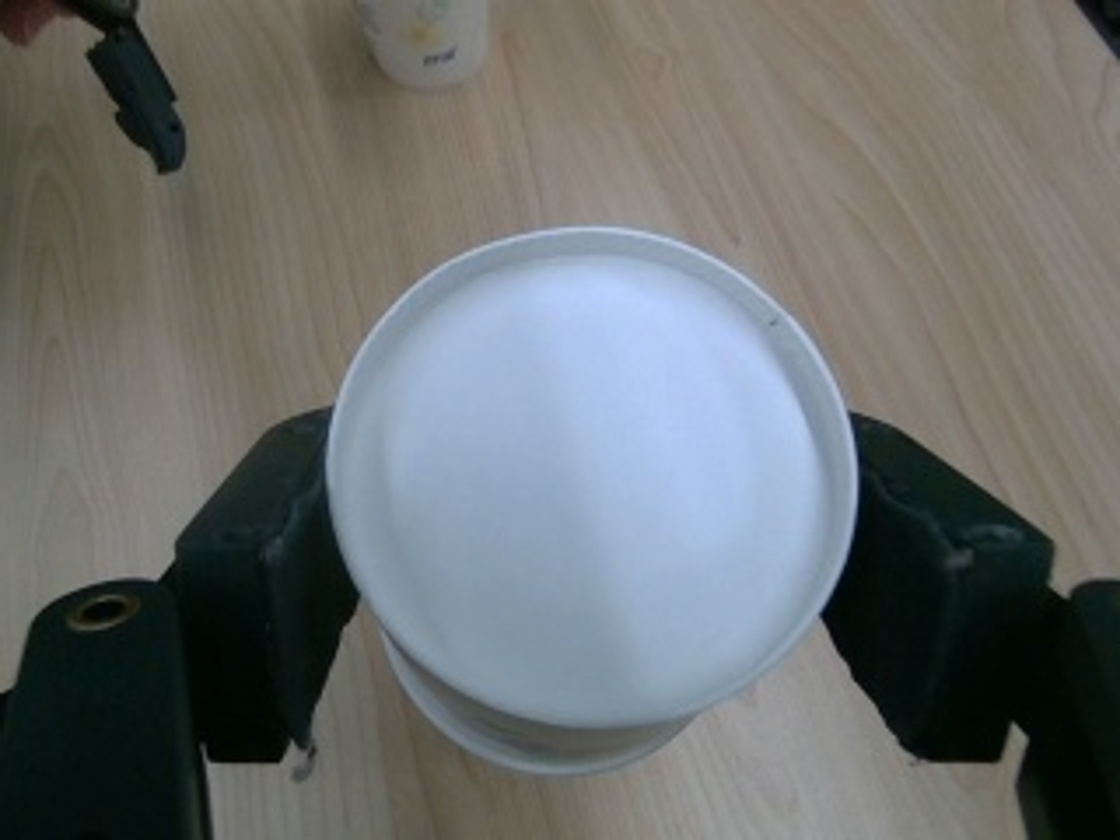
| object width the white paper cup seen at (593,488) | 5.4 centimeters |
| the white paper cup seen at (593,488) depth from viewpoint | 8.1 centimeters |
